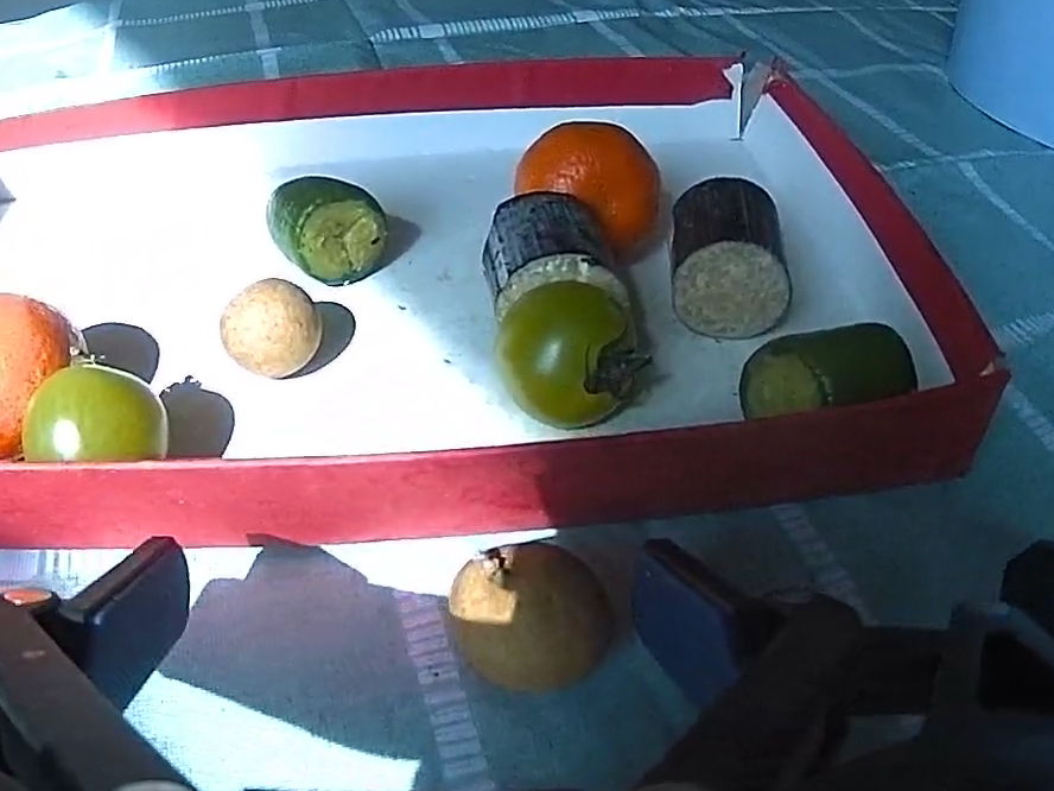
Tap the cucumber stub on its left side, camera view. Does the cucumber stub end up closer or farther, relative to the dark green tomato at pixel <571, 355>? Answer: closer
In a left-right flipped copy of this picture, which side would the dark green tomato at pixel <571, 355> be on relative to the cucumber stub, left or right? Answer: left
From the camera's viewpoint, on which side of the pale green tomato at pixel <94, 417> is the tan ball located: right or left? Answer: right
Split the photo with one vertical cut so the tan ball and the pale green tomato at pixel <94, 417> land in different parts: is the pale green tomato at pixel <94, 417> in the right or left part? Answer: left
